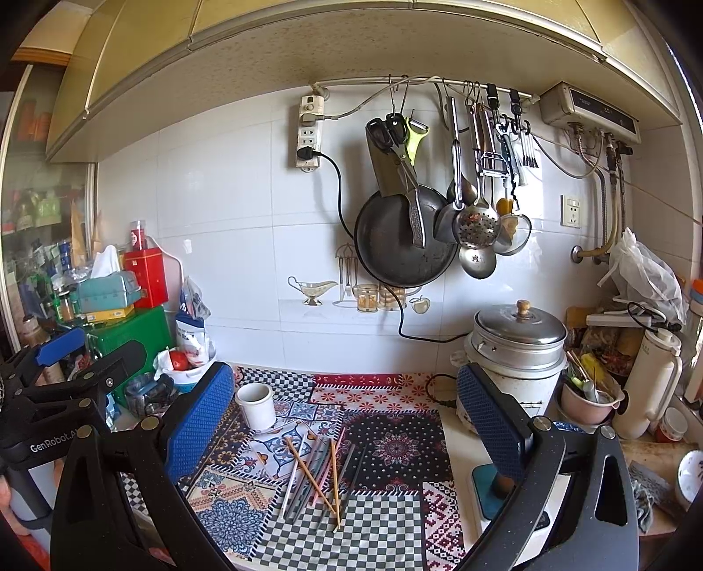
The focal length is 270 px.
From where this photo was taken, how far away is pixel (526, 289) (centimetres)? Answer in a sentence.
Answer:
The camera sees pixel (526, 289) at a depth of 63 centimetres.
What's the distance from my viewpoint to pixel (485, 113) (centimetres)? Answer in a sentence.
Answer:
Looking through the camera, pixel (485, 113) is about 45 centimetres away.
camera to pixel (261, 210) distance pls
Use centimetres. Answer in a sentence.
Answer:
In camera coordinates, pixel (261, 210) has a depth of 68 centimetres.
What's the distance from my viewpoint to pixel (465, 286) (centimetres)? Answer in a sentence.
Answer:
Pixel (465, 286) appears at a camera distance of 65 centimetres.
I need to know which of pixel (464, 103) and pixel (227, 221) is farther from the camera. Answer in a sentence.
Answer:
Of the two, pixel (464, 103) and pixel (227, 221), the farther is pixel (227, 221).
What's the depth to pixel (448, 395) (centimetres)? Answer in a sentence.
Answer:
The z-distance from the camera to pixel (448, 395) is 68 centimetres.
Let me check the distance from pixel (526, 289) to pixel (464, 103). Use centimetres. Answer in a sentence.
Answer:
In the real scene, pixel (526, 289) and pixel (464, 103) are separated by 51 centimetres, point to point.
